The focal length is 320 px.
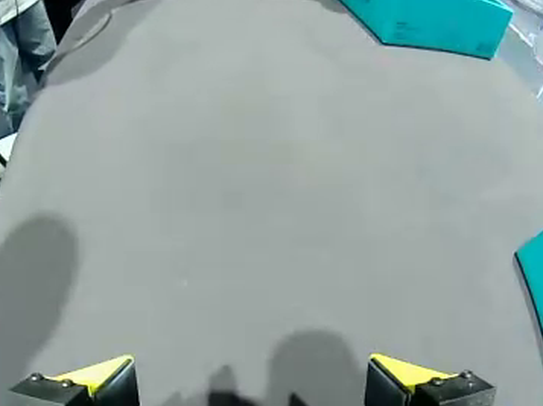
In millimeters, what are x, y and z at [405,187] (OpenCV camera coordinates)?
(145, -20, 330)

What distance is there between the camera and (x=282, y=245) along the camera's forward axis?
11.35 inches

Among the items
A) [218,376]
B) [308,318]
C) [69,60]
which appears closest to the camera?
[218,376]

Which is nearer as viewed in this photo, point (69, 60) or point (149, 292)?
point (149, 292)

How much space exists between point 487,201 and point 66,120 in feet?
1.855

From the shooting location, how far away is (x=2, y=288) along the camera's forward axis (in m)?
0.249

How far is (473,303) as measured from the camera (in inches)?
10.24

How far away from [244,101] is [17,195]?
0.315m

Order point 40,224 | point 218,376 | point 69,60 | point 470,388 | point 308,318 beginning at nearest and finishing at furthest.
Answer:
point 470,388
point 218,376
point 308,318
point 40,224
point 69,60

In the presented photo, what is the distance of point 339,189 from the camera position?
1.065 ft

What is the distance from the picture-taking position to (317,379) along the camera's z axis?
22.4 cm

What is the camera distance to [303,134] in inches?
14.41

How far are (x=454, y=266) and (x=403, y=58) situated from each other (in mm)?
377

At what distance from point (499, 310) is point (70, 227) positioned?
455 millimetres

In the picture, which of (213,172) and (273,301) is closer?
(273,301)

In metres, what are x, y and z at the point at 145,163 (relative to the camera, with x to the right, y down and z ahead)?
(-0.139, -0.047, 0.338)

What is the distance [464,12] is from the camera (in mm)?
446

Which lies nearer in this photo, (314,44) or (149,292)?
(149,292)

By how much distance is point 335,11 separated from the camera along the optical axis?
582mm

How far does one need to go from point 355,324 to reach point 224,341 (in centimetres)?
11.0

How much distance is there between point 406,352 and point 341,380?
0.208 feet

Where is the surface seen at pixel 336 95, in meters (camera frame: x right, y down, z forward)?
(0.088, -0.146, 0.411)

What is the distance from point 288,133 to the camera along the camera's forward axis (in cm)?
36.6
